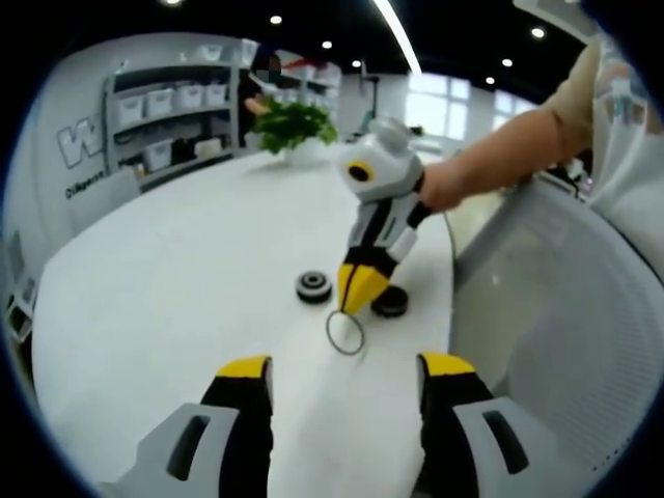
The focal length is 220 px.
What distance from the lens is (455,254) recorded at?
35.4 cm

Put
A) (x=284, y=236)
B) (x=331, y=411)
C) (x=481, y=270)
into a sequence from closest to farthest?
1. (x=331, y=411)
2. (x=481, y=270)
3. (x=284, y=236)

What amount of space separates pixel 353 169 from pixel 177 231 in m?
0.420

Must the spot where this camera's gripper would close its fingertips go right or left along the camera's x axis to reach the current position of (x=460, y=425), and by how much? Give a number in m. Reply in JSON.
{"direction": "right", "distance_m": 0.034}

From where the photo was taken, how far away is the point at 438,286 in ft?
0.922

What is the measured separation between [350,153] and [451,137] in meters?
5.009

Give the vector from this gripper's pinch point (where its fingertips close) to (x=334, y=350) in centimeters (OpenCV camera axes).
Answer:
(-0.9, 3.5, 8.7)

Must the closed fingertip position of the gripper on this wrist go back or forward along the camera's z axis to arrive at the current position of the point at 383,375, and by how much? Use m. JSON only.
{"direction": "forward", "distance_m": 0.064}

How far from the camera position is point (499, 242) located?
263 millimetres

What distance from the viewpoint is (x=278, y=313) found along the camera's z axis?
23.7 cm

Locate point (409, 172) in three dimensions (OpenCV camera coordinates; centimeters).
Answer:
(6.6, -7.8, 19.2)

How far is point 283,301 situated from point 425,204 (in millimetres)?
198

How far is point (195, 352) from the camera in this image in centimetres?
18.1

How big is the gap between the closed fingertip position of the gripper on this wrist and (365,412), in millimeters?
83

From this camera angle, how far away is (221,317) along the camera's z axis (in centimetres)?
22.4

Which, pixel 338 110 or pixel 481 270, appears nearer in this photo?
pixel 481 270

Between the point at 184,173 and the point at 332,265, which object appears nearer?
the point at 332,265

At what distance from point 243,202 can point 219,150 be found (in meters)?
2.115

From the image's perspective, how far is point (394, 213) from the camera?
207 millimetres

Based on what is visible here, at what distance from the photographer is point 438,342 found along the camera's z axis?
20.7 cm

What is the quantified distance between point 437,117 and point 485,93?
1375mm

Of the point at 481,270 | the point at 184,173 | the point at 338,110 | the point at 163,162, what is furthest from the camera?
the point at 338,110

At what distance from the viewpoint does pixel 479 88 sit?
3010 mm

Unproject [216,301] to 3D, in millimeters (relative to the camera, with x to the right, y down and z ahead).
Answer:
(-156, 59, 244)

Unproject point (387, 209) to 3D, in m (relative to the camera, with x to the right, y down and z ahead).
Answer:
(0.052, -0.050, 0.233)

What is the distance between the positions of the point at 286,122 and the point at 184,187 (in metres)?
0.490
